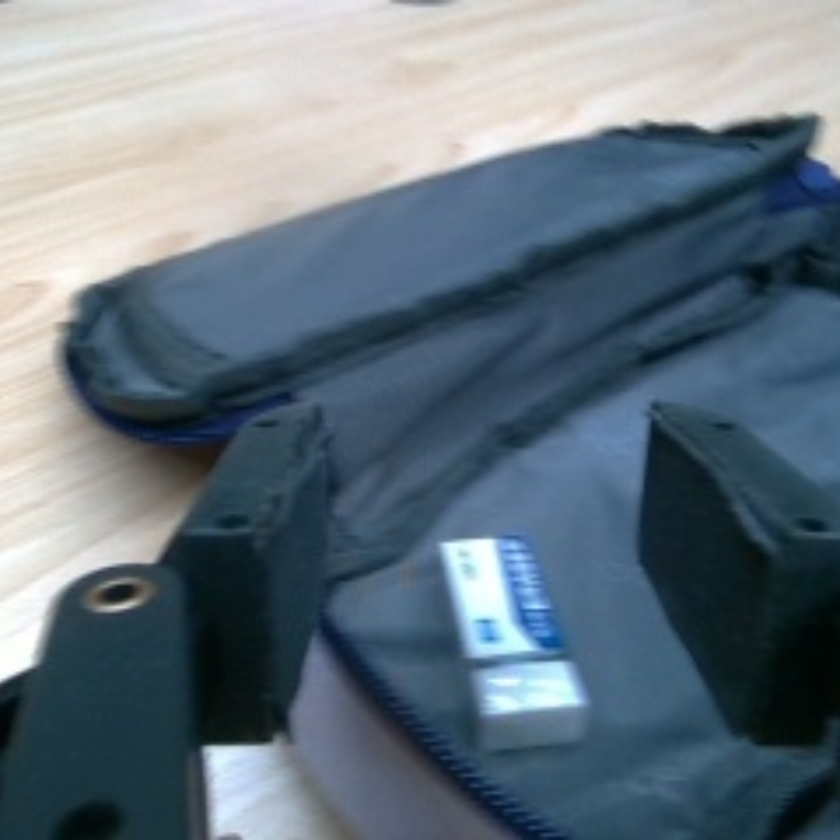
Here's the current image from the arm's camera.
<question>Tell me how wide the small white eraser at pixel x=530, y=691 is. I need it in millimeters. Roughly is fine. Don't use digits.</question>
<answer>twenty millimetres</answer>
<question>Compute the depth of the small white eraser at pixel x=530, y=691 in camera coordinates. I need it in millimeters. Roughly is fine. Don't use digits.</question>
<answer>one hundred thirty-nine millimetres</answer>
